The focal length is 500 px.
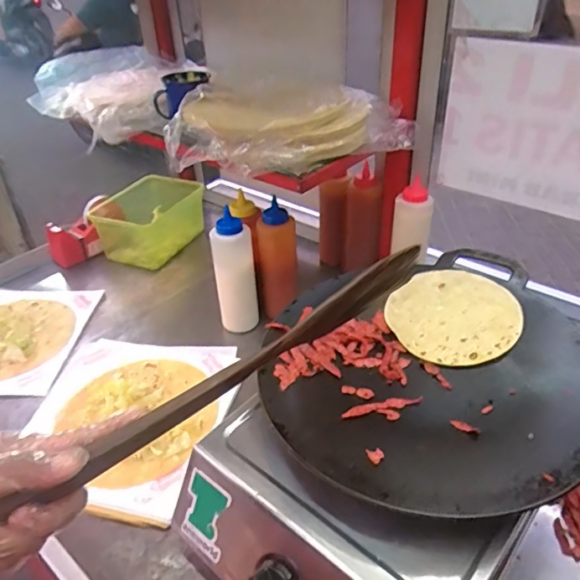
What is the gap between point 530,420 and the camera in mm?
454

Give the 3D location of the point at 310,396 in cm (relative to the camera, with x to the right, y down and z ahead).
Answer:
(2.0, 10.5, 49.7)

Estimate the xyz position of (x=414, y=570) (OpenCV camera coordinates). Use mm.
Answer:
(99, 224, 402)

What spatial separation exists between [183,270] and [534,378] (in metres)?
0.70

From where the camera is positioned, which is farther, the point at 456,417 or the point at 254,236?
the point at 254,236

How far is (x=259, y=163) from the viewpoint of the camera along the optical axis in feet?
2.08

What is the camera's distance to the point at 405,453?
440mm

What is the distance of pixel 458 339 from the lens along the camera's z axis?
0.56m

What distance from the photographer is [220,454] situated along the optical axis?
1.589 feet

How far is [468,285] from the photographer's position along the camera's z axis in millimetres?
617

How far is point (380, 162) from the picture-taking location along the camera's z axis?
33.29 inches

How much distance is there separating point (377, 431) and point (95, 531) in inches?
13.30

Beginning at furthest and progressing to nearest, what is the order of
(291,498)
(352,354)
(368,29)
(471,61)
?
(368,29) → (471,61) → (352,354) → (291,498)

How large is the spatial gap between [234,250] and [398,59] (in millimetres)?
371

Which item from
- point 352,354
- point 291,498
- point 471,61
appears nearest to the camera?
point 291,498

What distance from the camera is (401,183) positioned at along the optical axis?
836 mm

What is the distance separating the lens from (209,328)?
861 millimetres

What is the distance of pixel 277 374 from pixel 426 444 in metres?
0.16

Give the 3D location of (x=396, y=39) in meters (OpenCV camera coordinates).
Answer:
(0.153, -0.360, 0.725)

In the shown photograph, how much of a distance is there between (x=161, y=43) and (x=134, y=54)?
0.08 metres

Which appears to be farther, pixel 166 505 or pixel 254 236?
pixel 254 236

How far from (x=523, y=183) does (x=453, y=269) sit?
0.19m

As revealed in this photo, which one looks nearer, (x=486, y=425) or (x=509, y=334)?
(x=486, y=425)
